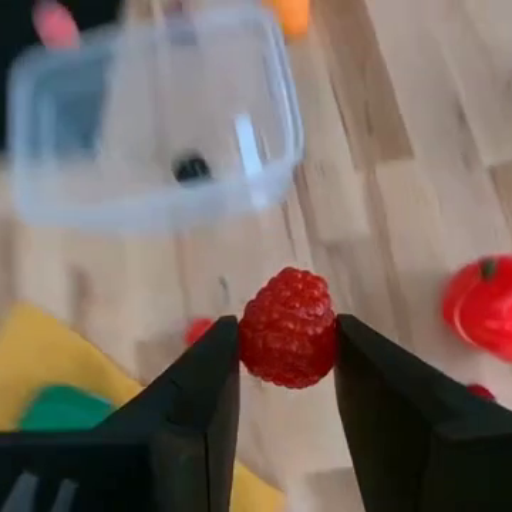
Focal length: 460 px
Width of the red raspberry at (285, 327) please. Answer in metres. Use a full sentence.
A grasp on the red raspberry at (285, 327) requires a jaw opening of about 0.021 meters.
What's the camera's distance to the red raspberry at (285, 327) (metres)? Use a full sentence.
From the look of it, the red raspberry at (285, 327) is 0.100 meters from the camera.
